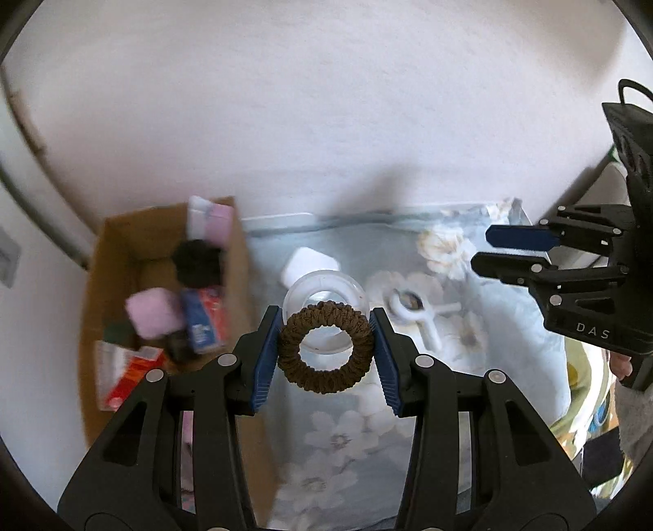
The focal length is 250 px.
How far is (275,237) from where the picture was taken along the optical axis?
1.198ft

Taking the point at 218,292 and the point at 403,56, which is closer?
the point at 403,56

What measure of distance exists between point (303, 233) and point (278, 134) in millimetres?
165

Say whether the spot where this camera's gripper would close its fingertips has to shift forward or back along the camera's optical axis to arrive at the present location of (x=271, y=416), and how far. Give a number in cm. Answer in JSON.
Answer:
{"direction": "forward", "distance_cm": 11.4}

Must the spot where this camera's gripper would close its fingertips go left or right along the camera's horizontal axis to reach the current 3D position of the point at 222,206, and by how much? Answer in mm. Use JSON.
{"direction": "left", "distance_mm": 115}

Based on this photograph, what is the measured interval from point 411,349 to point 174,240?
1.011ft

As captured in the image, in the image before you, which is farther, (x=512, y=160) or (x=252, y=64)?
(x=512, y=160)

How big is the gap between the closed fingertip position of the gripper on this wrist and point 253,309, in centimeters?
19.0

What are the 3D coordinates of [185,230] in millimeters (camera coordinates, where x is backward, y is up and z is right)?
(-270, 38, -176)

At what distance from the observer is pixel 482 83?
19.4 cm

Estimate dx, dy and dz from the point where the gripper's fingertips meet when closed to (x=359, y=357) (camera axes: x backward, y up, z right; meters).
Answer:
(0.020, -0.010, 0.015)

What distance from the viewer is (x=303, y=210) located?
0.350m

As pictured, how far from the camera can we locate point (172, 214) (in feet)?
0.804

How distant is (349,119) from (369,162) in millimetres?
67

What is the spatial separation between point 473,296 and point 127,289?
49.0 cm

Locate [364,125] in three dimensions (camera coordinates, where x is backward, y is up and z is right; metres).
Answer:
(-0.243, 0.148, 0.039)

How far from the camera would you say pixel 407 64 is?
183 mm

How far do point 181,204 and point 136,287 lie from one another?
0.145 meters

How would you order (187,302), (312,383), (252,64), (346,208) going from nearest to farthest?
(312,383), (252,64), (187,302), (346,208)

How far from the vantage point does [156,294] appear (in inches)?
8.71

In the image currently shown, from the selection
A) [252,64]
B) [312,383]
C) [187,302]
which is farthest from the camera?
[187,302]

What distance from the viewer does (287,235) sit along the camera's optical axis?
0.370 m

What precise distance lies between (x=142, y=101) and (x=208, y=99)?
0.216 feet

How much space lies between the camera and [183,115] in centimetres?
17.8

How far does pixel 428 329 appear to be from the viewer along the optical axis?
0.307m

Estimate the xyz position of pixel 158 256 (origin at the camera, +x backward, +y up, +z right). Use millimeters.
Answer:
(-297, 7, -241)
